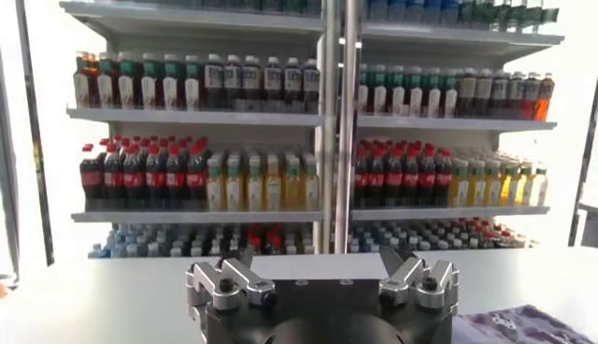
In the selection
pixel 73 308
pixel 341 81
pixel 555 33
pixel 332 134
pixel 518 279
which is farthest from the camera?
pixel 555 33

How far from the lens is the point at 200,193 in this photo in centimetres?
112.5

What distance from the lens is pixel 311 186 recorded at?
1.160 meters

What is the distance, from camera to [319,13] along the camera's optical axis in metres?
1.130

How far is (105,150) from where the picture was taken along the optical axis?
3.706ft

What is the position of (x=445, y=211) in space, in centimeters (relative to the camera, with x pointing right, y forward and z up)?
(57.8, 121.6, -13.7)

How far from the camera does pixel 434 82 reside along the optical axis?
1200 millimetres

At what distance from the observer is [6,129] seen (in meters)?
1.582

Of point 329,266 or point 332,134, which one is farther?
point 332,134

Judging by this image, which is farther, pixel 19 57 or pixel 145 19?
pixel 19 57

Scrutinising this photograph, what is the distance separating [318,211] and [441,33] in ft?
2.681

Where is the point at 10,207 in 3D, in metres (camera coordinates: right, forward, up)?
(-1.555, 1.649, -0.167)

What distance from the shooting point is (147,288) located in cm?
50.2

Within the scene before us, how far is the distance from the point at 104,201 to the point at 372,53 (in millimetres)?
1256

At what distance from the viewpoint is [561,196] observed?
55.47 inches

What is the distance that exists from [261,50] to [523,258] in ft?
3.923

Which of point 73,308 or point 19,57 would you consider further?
point 19,57

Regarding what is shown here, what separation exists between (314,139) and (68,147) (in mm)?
1238

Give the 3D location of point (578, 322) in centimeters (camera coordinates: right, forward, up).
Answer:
(41.2, 45.2, -21.5)

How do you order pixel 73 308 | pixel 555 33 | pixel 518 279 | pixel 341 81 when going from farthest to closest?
pixel 555 33
pixel 341 81
pixel 518 279
pixel 73 308

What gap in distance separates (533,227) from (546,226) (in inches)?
2.01

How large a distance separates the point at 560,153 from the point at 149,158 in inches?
67.71

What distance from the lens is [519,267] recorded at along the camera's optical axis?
61.1 centimetres
